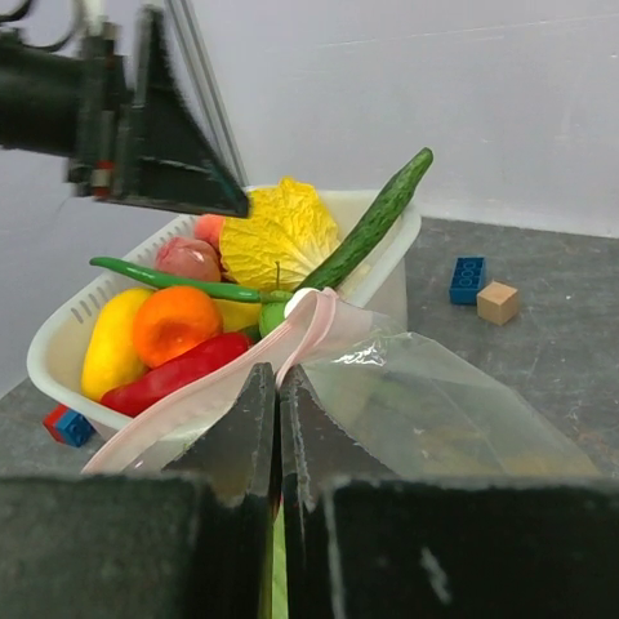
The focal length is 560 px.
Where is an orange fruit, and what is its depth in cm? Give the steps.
Location: (179, 321)
Edges: (132, 341), (213, 301)
Size in pixels = √((213 - 132)² + (341 - 301)²) = 90 px
True size ≈ 7.9 cm
Depth = focal length × true size / size in pixels = 560 × 7.9 / 90 = 49.2 cm
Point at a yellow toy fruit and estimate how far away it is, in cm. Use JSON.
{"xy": [115, 366], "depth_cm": 51.2}
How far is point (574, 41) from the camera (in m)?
0.580
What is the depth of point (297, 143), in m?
0.903
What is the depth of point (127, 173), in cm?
28.7
